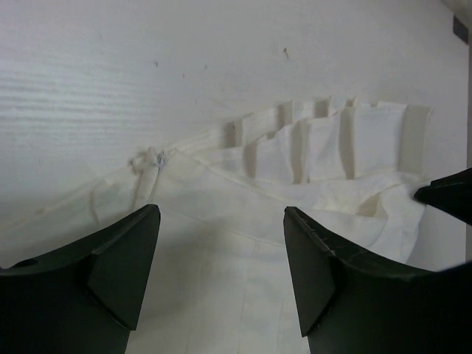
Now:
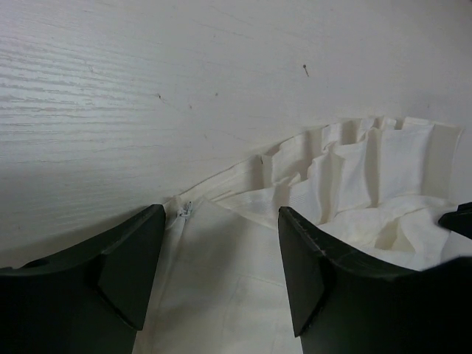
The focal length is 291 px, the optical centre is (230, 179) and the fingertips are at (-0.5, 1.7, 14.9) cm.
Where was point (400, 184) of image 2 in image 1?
[375, 159]
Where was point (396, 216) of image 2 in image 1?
[377, 191]
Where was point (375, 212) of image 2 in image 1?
[352, 185]
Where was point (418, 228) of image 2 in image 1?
[397, 203]
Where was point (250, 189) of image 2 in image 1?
[221, 148]
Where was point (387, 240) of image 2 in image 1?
[367, 212]
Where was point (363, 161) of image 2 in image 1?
[337, 137]
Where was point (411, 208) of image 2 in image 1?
[390, 183]
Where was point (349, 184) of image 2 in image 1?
[322, 155]
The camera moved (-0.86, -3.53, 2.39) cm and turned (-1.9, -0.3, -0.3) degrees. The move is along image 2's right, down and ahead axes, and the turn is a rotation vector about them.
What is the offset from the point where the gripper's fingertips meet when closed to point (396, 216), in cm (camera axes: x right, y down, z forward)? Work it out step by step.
In image 1: (377, 191)
Lens distortion: small
Without the rotation = (377, 191) rotated by (1.9, 0.3, 0.3) degrees = (379, 182)
Parallax in y = 182 − 216 = -34 px
Pixels from centre = 182 − 179 = 3 px
Depth = (focal length × move down − pixels from centre × move ahead) / parallax = (291 × (-3.53) − 3 × 2.39) / (-34) = (-1027.23 − 7.17) / (-34) = -1034.4 / (-34) = 30.4 cm
Right of the camera ≈ 17.6 cm
Down from the camera ≈ 3.9 cm
From the fingertips = (right, down, depth) − fingertips = (17.6, 3.9, 30.4) − (-0.5, 1.7, 14.9) = (18.1, 2.2, 15.5) cm
Would closing now pinch that exact spot? no
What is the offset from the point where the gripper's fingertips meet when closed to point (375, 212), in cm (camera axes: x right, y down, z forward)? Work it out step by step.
In image 1: (352, 185)
Lens distortion: small
Without the rotation = (352, 185) rotated by (1.9, 0.3, 0.3) degrees = (354, 176)
Parallax in y = 176 − 212 = -36 px
Pixels from centre = 176 − 179 = -3 px
Depth = (focal length × move down − pixels from centre × move ahead) / parallax = (291 × (-3.53) − (-3) × 2.39) / (-36) = (-1027.23 − (-7.17)) / (-36) = -1020.06 / (-36) = 28.3 cm
Right of the camera = (x − centre x) × depth / focal length = (375 − 230) × 28.3 / 291 = 14.1 cm
Down from the camera = (y − centre y) × depth / focal length = (212 − 179) × 28.3 / 291 = 3.2 cm
From the fingertips = (right, down, depth) − fingertips = (14.1, 3.2, 28.3) − (-0.5, 1.7, 14.9) = (14.6, 1.5, 13.4) cm
Would closing now pinch that exact spot? no
